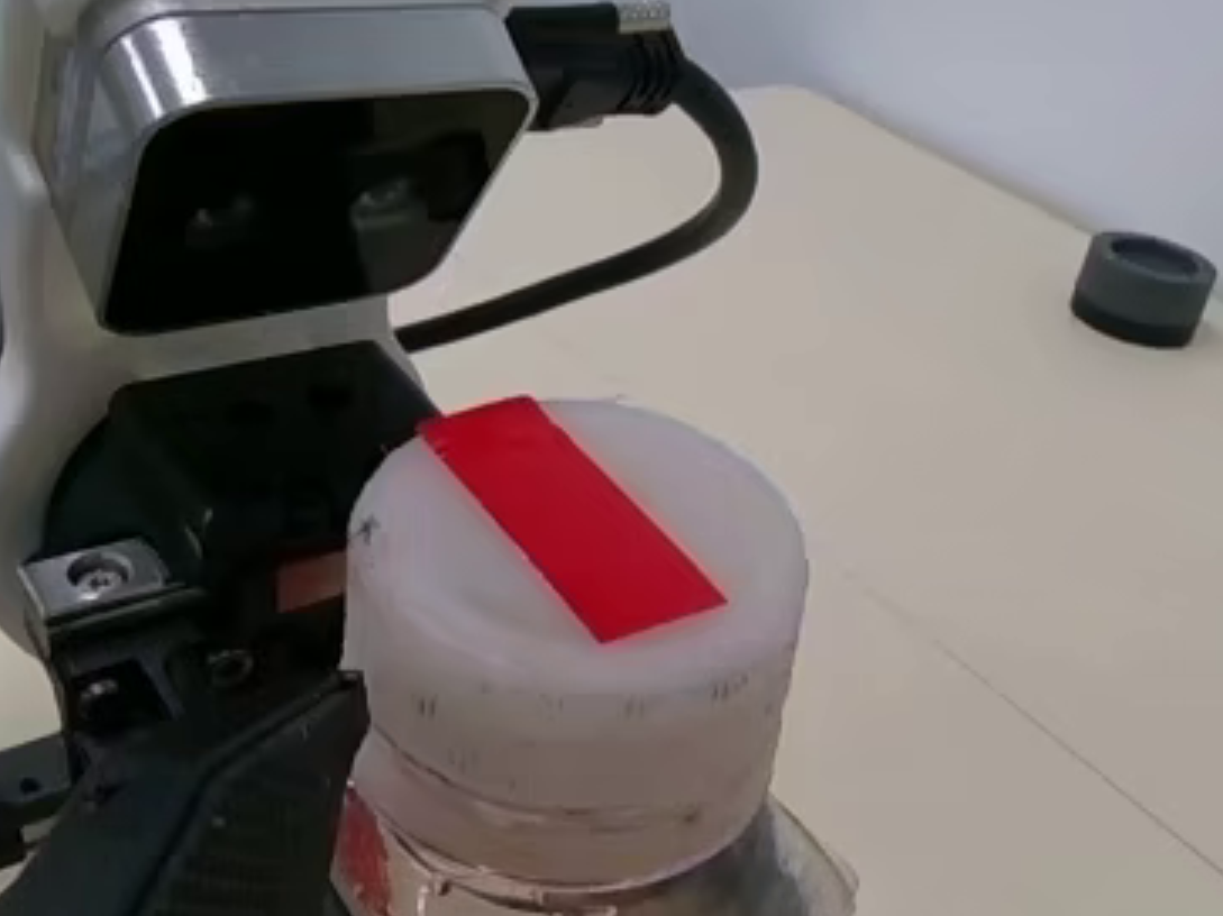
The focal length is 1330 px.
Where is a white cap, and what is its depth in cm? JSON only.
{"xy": [544, 752], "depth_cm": 11.2}
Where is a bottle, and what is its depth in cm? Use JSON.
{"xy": [574, 870], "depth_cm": 12.2}
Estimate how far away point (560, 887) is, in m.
0.124
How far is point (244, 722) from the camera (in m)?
0.085
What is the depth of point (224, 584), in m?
0.151
